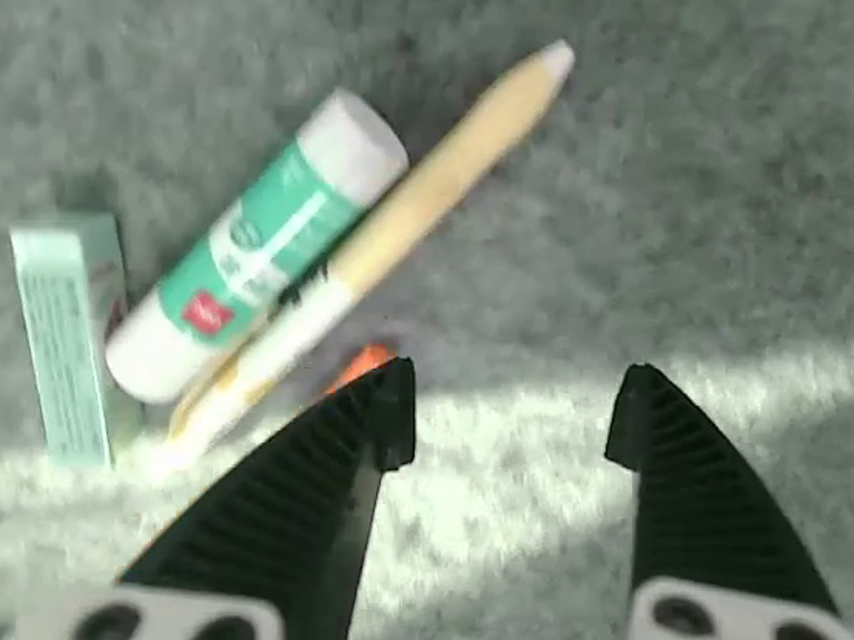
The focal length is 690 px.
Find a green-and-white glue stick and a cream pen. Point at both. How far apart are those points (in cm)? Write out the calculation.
Green-and-white glue stick: pixel (261, 266), depth ≈ 14.6 cm
Cream pen: pixel (429, 185), depth ≈ 14.7 cm
Offset in the image plane ≈ 3.9 cm
Depth offset = 14.7 − 14.6 = 0.1 cm
Straight-line distance = √(offset in the image plane² + depth offset²) = √(3.9² + 0.1²) = 3.9 cm
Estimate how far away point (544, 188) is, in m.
0.155
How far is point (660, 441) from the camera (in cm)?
10.7
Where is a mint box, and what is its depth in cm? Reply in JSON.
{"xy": [62, 338], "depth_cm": 15.5}
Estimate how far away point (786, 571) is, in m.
0.082
